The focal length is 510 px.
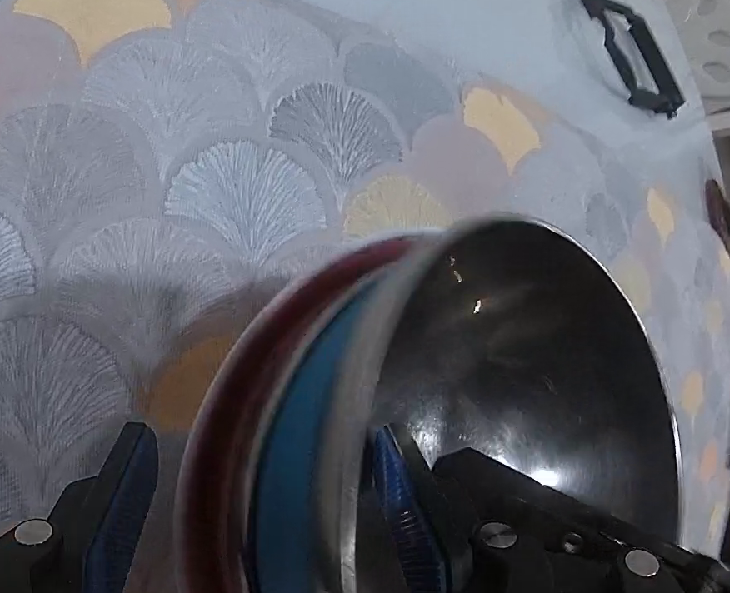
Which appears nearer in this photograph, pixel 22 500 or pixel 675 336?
pixel 22 500

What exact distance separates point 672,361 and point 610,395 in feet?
0.687

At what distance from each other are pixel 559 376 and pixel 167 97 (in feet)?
0.526

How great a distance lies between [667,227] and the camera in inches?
13.34

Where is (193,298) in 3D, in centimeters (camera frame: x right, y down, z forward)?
(-5.0, 0.1, 14.3)

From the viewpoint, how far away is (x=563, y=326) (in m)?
0.167

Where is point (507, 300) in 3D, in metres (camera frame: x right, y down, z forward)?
(0.046, 0.001, 0.160)

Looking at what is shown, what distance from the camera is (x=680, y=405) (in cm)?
32.9

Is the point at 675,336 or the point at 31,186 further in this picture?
the point at 675,336

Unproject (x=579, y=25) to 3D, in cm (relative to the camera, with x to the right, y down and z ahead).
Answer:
(18.1, -21.0, 34.2)

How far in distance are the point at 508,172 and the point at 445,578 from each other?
0.194 meters

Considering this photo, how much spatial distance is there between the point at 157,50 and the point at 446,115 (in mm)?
123

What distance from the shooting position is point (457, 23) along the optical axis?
0.813ft

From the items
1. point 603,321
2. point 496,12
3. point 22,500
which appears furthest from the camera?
point 496,12

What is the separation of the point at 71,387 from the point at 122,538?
55 millimetres

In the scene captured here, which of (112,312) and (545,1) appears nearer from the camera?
(112,312)

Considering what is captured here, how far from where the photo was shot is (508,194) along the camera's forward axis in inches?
8.97

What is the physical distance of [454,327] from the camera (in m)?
0.160

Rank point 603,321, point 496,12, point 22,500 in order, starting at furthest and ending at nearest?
point 496,12
point 603,321
point 22,500

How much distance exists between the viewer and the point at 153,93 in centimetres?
14.1

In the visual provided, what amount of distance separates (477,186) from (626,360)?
9.7 cm

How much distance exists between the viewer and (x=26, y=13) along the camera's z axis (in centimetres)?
11.9

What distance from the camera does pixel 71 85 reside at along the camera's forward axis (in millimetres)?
126
